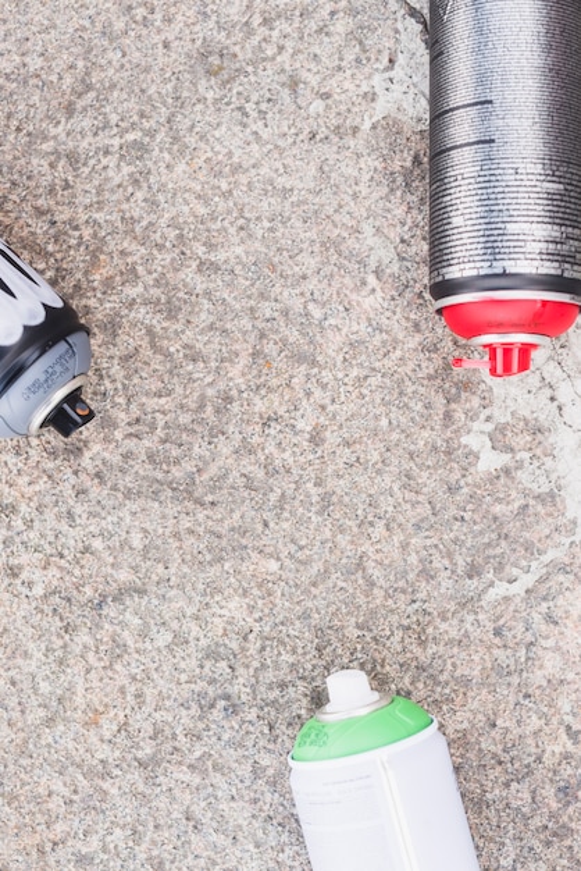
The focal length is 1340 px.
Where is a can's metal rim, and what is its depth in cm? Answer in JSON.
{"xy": [353, 711], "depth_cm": 57.0}
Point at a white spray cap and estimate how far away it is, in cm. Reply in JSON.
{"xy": [349, 692], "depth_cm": 57.3}
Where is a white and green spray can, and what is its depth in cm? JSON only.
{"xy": [377, 785], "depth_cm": 56.1}
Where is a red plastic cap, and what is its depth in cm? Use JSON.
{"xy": [502, 359], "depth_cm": 57.8}
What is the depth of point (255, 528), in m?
0.621
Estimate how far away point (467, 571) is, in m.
0.618
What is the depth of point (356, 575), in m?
0.618
